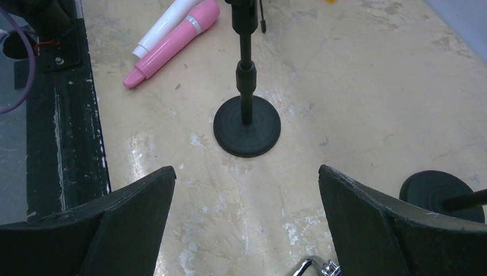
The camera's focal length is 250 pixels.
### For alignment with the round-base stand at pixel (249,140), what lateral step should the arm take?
Best guess: 4 mm to the right.

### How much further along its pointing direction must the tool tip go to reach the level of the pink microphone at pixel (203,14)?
Roughly 412 mm ahead of the tips.

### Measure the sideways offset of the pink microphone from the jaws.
It's 81 mm to the left.

